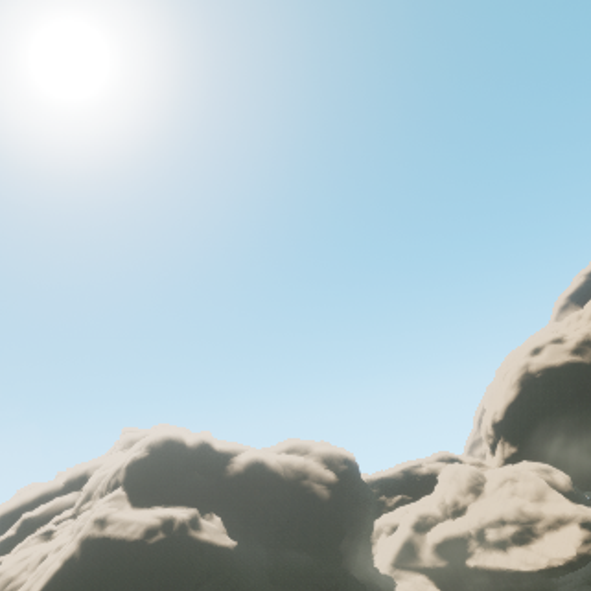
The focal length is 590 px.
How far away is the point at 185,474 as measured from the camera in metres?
68.5

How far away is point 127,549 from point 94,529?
4.07m

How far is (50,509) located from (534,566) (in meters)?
61.3

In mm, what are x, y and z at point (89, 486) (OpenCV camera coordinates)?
(-22900, 22617, 68771)

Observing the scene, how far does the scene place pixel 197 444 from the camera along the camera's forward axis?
243 feet

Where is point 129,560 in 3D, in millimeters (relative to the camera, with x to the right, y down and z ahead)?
(-14139, 23823, 52072)

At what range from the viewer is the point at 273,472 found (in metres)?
73.5

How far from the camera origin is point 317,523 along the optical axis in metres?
67.7

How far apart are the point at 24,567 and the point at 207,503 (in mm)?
17461

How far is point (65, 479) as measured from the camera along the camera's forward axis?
7768 centimetres

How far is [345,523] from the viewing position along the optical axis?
2745 inches

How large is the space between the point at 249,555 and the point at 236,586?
4179 mm

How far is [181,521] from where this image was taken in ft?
182

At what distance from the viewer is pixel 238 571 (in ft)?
184

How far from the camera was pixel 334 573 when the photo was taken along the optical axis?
6385 cm

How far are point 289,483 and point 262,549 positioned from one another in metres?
13.1

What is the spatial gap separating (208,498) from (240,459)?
838cm

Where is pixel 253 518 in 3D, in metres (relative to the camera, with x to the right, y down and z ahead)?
(-4.49, 26.45, 67.22)
